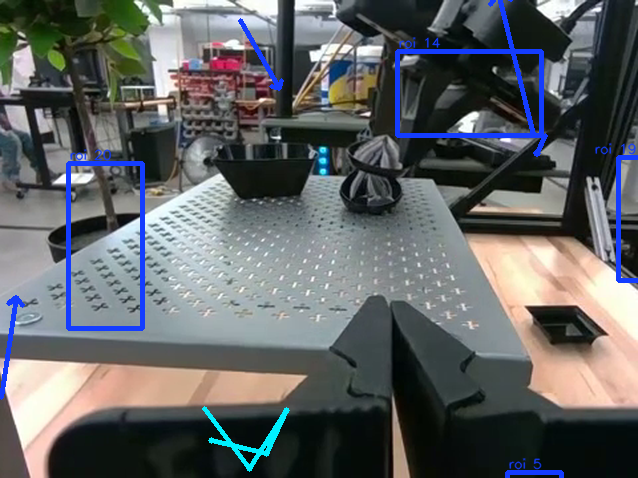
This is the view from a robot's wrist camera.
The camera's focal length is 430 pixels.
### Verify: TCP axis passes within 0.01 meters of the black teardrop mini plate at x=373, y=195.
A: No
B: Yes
A

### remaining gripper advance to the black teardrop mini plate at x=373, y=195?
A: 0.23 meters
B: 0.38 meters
A

